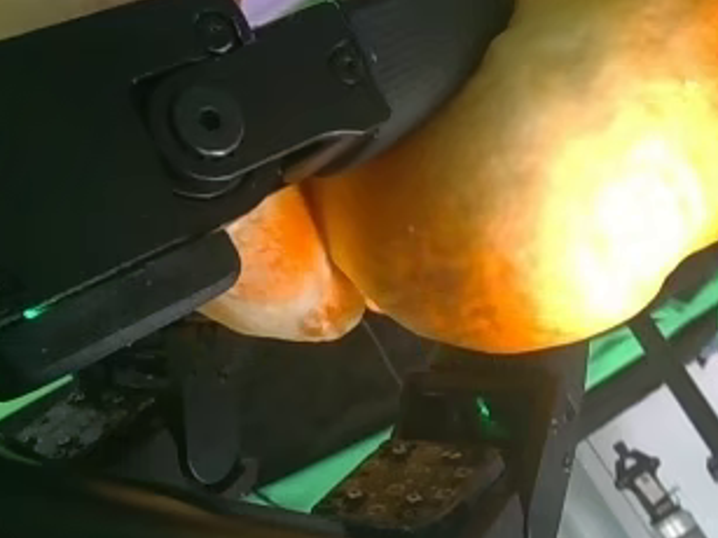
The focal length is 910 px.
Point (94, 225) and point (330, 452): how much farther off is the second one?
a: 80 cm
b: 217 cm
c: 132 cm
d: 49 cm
a
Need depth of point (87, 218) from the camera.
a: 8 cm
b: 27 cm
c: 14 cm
a
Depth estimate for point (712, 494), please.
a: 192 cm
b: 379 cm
a
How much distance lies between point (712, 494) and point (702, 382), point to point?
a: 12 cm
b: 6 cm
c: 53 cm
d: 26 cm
d
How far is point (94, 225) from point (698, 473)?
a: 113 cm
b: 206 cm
b
